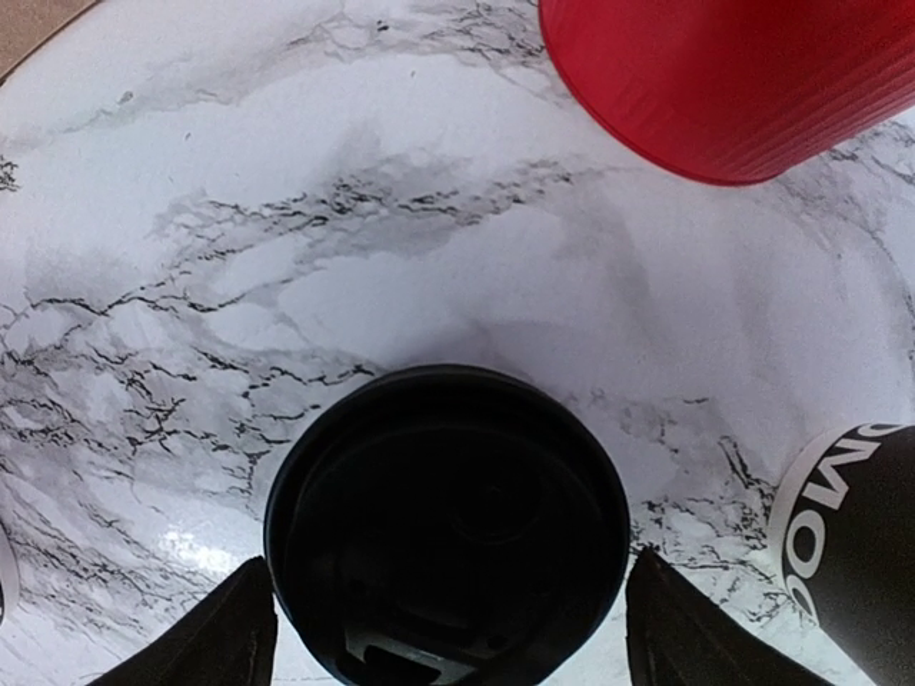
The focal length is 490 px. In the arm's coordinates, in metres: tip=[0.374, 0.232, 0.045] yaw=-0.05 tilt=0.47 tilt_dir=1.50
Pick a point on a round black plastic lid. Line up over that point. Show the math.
Round black plastic lid: at (446, 528)
Where the gripper would land: (451, 588)
Error right in the image ≈ -0.001 m
Error up in the image ≈ 0.016 m
Image right, in the arm's axes = (cos(yaw), sin(yaw)) = (cos(-0.05), sin(-0.05)) = (0.999, -0.050)
Image up, in the arm's axes = (-sin(yaw), cos(yaw)) = (0.050, 0.999)
Move = error right * image right + error up * image up = -0.001 * (0.999, -0.050) + 0.016 * (0.050, 0.999) = (0.000, 0.016) m
Target = tip + move = (0.374, 0.232) + (0.000, 0.016) = (0.374, 0.248) m
Length of the move = sqrt(0.000^2 + 0.016^2) = 0.016 m
Lined up before the move (within 0.02 m)? 0.016 < 0.02, so yes
